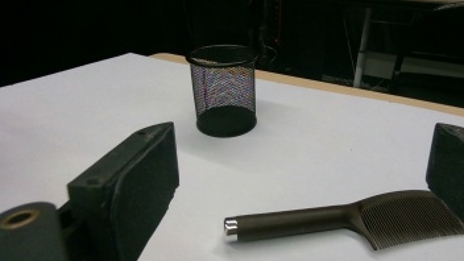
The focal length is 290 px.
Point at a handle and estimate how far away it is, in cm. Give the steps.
Pixel: (269, 226)
Opposite edges: (226, 230), (348, 217)
Size in the image = sqrt((348 - 226)**2 + (230 - 217)**2) = 123 px
True size ~ 10.0 cm
Distance from the camera = focal length * true size / size in the image = 290 * 10.0 / 123 = 23.6 cm
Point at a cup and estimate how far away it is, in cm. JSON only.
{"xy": [219, 112], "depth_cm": 35.2}
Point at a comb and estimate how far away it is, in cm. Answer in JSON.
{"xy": [398, 218], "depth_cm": 24.2}
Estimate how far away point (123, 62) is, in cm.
62.2
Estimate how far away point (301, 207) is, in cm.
26.5
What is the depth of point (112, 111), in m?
0.425
